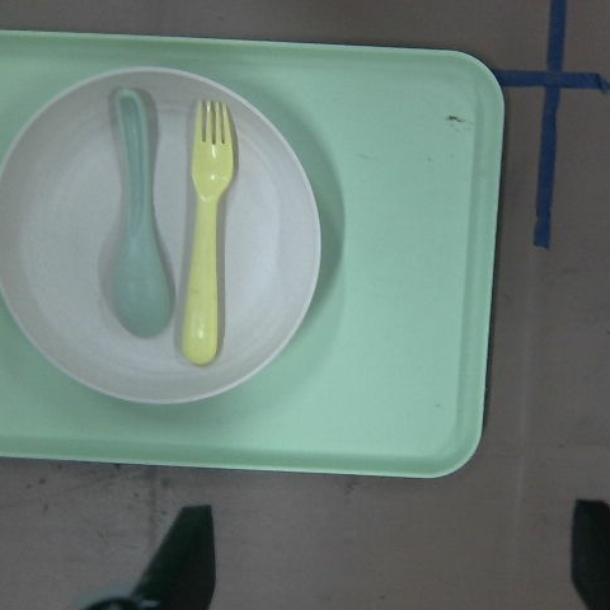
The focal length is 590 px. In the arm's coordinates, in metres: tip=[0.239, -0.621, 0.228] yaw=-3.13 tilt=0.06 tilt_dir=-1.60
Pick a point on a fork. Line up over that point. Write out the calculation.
Fork: at (211, 164)
Going straight down, the gripper lands at: (366, 379)
Offset right in the image ≈ -0.092 m
Offset up in the image ≈ 0.139 m
Image right, in the arm's axes = (cos(yaw), sin(yaw)) = (cos(-3.13), sin(-3.13)) = (-1.000, -0.012)
Image up, in the arm's axes = (-sin(yaw), cos(yaw)) = (0.012, -1.000)
Move = offset right × image right + offset up × image up = -0.092 × (-1.000, -0.012) + 0.139 × (0.012, -1.000) = (0.094, -0.138) m
New position = tip + move = (0.239, -0.621) + (0.094, -0.138) = (0.333, -0.759) m
Distance to move = √(0.094² + (-0.138)²) = 0.167 m
Lined up before moving (within 0.02 m)? 0.167 ≥ 0.02, so no
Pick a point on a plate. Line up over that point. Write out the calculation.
Plate: at (56, 193)
Going straight down, the gripper lands at: (366, 379)
Offset right in the image ≈ -0.193 m
Offset up in the image ≈ 0.124 m
Image right, in the arm's axes = (cos(yaw), sin(yaw)) = (cos(-3.13), sin(-3.13)) = (-1.000, -0.012)
Image up, in the arm's axes = (-sin(yaw), cos(yaw)) = (0.012, -1.000)
Move = offset right × image right + offset up × image up = -0.193 × (-1.000, -0.012) + 0.124 × (0.012, -1.000) = (0.194, -0.122) m
New position = tip + move = (0.239, -0.621) + (0.194, -0.122) = (0.433, -0.743) m
Distance to move = √(0.194² + (-0.122)²) = 0.229 m
Lined up before moving (within 0.02 m)? 0.229 ≥ 0.02, so no
